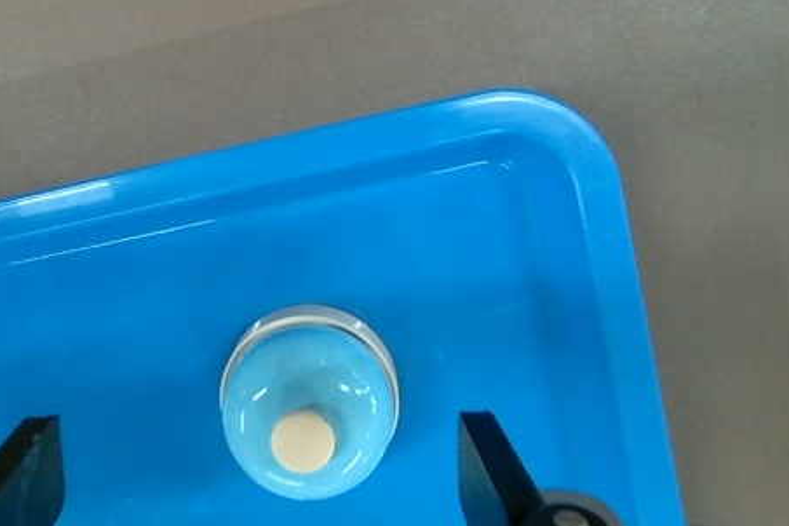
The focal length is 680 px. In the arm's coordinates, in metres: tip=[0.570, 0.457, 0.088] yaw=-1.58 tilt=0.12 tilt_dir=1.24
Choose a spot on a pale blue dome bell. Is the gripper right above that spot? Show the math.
Pale blue dome bell: at (309, 396)
Going straight down, the gripper lands at: (291, 343)
Offset right in the picture ≈ 0.007 m
Offset up in the picture ≈ -0.015 m
Picture right, in the arm's axes = (cos(yaw), sin(yaw)) = (cos(-1.58), sin(-1.58)) = (-0.009, -1.000)
Picture up, in the arm's axes = (-sin(yaw), cos(yaw)) = (1.000, -0.009)
Move = offset right × picture right + offset up × picture up = 0.007 × (-0.009, -1.000) + (-0.015) × (1.000, -0.009) = (-0.015, -0.007) m
Goal = tip + move = (0.570, 0.457) + (-0.015, -0.007) = (0.555, 0.450) m
Distance to move = √((-0.015)² + (-0.007)²) = 0.017 m
Lined up (within 0.02 m)? 0.017 < 0.02, so yes
